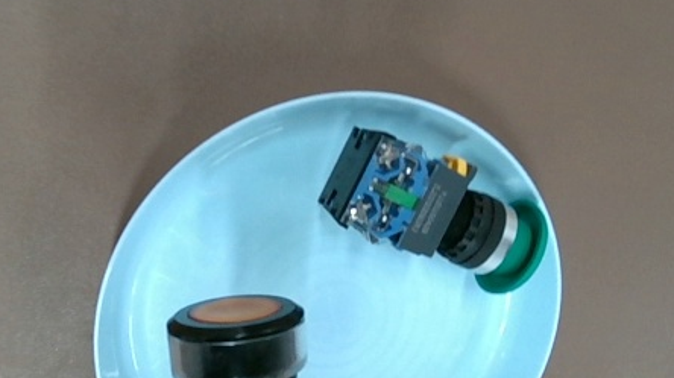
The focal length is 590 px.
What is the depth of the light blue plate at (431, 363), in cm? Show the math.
Actual span ≈ 17.7 cm
Opposite edges: (116, 250), (557, 311)
Span in pixels = √((557 − 116)² + (311 − 250)²) = 445 px
Distance from the camera = focal length × actual span / span in pixels = 590 × 17.7 / 445 = 23.5 cm
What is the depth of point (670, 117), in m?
0.252
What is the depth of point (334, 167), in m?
0.222
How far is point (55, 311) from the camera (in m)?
0.220
